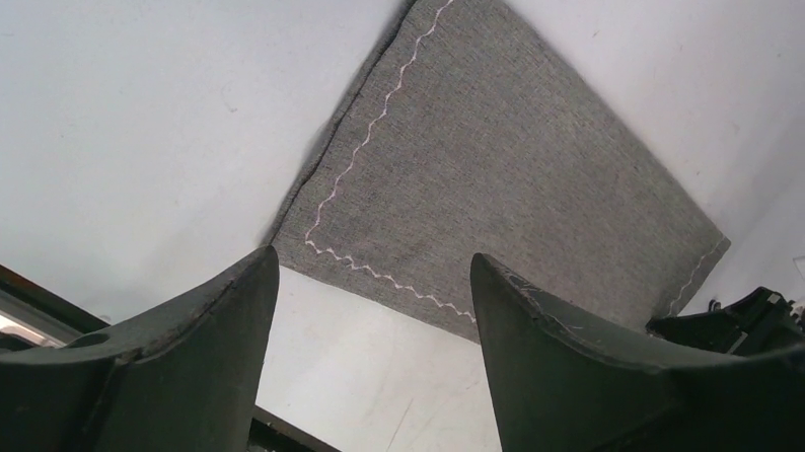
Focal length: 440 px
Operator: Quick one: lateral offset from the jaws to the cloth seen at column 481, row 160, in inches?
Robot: 3 to the right
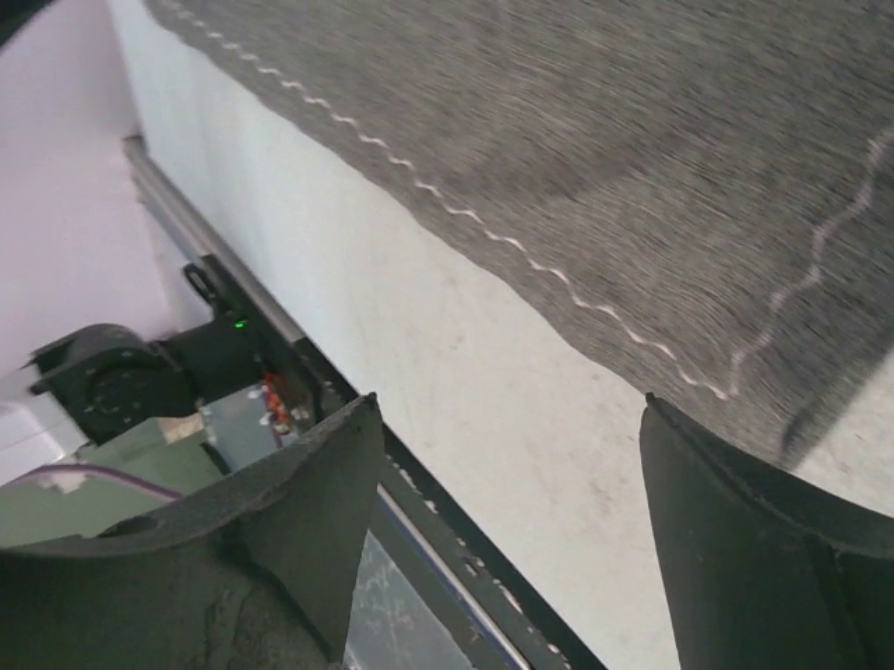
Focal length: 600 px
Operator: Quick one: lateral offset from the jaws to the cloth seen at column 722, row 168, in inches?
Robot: 2 to the right
